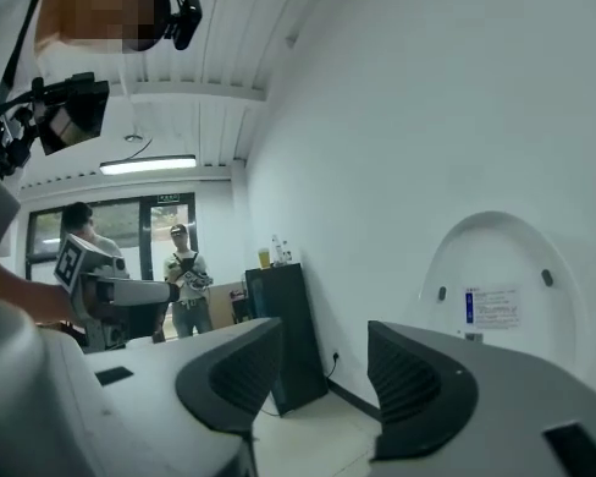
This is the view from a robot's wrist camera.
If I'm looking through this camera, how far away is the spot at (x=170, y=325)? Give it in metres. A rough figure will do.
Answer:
Roughly 2.5 m.
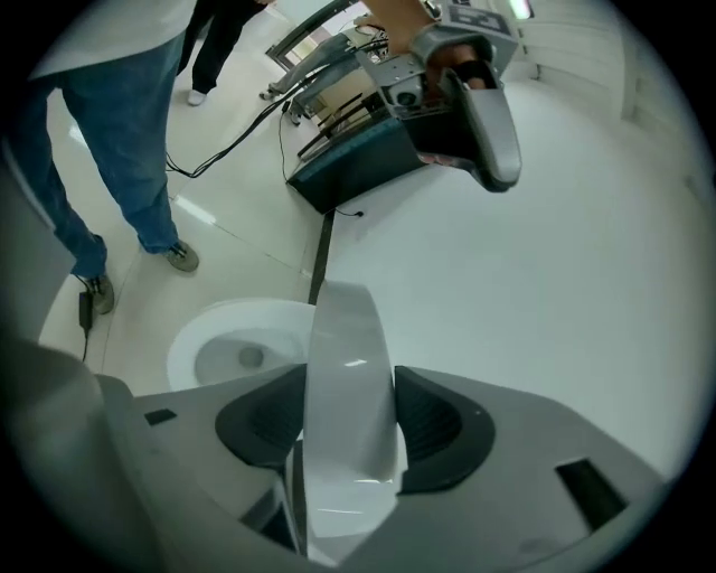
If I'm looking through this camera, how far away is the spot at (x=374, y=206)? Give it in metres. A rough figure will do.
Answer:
Roughly 1.1 m.
